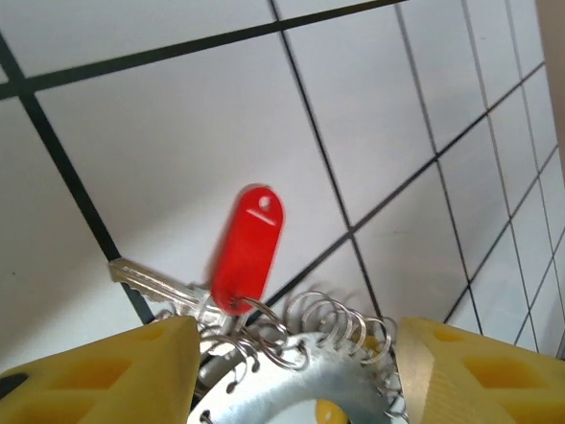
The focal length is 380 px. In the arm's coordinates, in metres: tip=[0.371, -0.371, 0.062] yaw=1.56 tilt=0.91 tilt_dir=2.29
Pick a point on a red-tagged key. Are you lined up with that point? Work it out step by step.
Red-tagged key: pixel (247, 249)
Going straight down, the gripper lands at: (195, 305)
Error right in the picture: about 0.019 m
Error up in the picture: about 0.019 m
Picture right, in the arm's axes = (cos(yaw), sin(yaw)) = (cos(1.56), sin(1.56)) = (0.011, 1.000)
Picture up, in the arm's axes = (-sin(yaw), cos(yaw)) = (-1.000, 0.011)
Move = error right * picture right + error up * picture up = 0.019 * (0.011, 1.000) + 0.019 * (-1.000, 0.011) = (-0.019, 0.019) m
Target = tip + move = (0.371, -0.371) + (-0.019, 0.019) = (0.352, -0.352) m
Length of the move = sqrt((-0.019)^2 + 0.019^2) = 0.027 m
Lined up (within 0.02 m)? 0.027 >= 0.02, so no
